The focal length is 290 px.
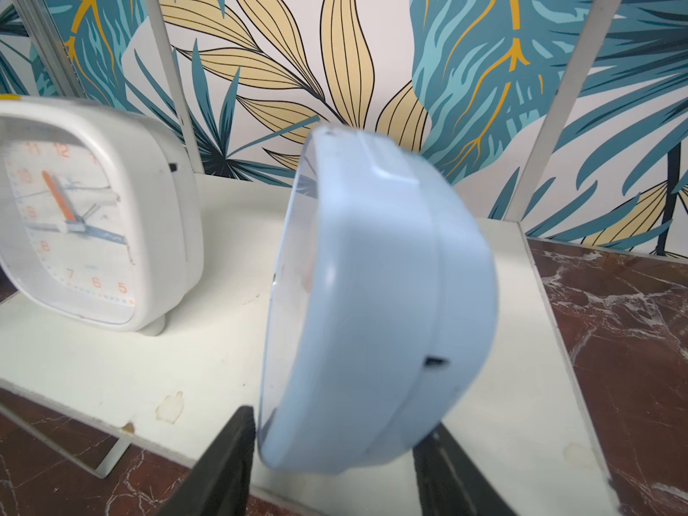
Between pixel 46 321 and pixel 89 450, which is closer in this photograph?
pixel 46 321

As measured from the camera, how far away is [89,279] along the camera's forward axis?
13.9 cm

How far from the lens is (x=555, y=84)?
1.354ft

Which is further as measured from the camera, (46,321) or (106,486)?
(106,486)

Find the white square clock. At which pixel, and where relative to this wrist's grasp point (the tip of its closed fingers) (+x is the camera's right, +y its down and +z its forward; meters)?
[73, 224], offset (-0.117, -0.063, 0.028)

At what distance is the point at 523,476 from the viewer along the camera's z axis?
106 mm

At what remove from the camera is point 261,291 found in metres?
0.166

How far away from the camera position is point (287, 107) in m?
0.506

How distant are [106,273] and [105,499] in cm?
20.7

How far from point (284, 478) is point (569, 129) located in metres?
0.545

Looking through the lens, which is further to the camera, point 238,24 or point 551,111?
point 238,24

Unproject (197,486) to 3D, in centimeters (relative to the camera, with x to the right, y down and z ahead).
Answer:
(-3.2, 4.7, 6.3)

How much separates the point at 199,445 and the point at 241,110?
544 mm

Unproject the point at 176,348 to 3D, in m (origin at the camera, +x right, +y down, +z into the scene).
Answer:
(-0.082, 0.041, 0.137)

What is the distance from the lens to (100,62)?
53.3 cm

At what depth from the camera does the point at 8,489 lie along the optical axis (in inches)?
8.80

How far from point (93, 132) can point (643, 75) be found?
58.5 centimetres

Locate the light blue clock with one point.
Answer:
(372, 290)

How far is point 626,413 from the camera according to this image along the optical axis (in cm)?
29.1
